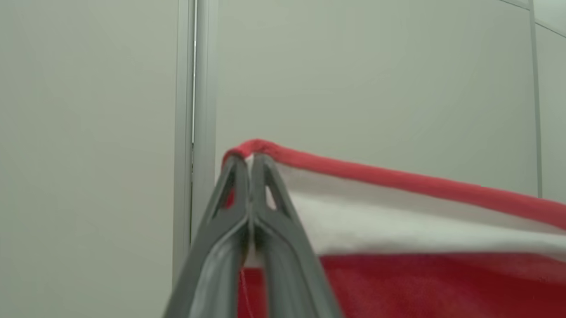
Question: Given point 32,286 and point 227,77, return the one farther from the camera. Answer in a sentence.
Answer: It's point 227,77.

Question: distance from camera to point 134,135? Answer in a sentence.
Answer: It's roughly 21.1 inches from the lens.

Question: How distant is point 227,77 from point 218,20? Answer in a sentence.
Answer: My estimate is 4.0 inches.

